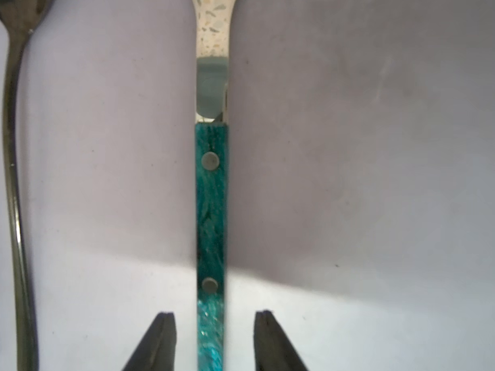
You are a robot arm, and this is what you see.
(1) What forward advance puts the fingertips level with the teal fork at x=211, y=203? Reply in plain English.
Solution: Still 21 millimetres.
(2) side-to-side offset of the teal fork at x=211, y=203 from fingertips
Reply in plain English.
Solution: 3 millimetres left or so.
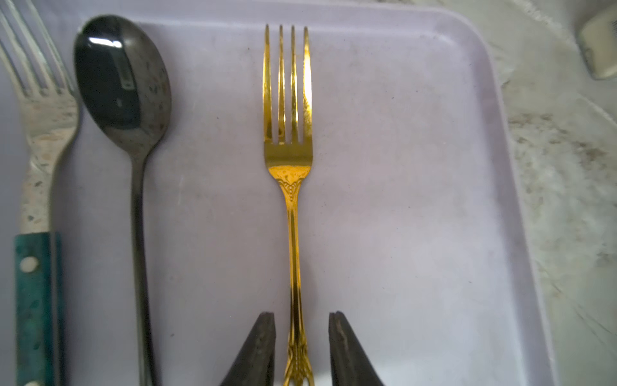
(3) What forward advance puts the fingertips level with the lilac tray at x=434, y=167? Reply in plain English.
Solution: Still 57 millimetres.
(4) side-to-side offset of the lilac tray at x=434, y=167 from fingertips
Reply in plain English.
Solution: 75 millimetres right or so.
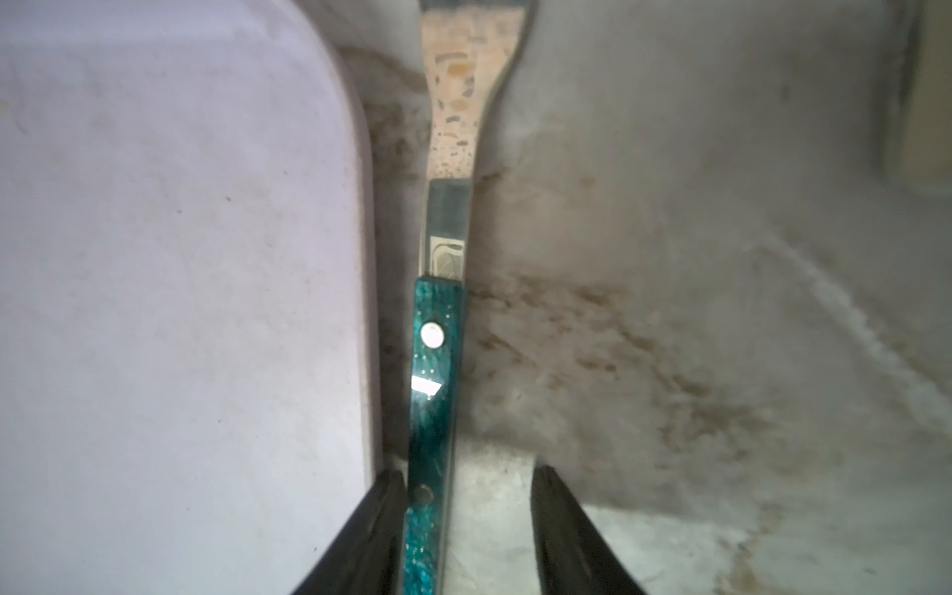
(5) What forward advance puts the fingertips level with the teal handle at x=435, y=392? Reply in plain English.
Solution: Still 6 millimetres.
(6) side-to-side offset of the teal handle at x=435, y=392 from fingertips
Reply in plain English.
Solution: 10 millimetres left or so.
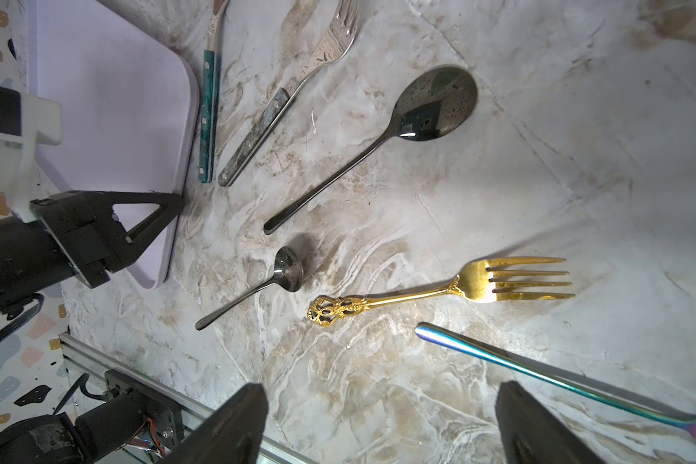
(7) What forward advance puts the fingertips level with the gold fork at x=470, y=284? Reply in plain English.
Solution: Still 91 millimetres.
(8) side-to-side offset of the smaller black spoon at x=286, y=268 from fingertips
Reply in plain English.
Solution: 84 millimetres left or so.
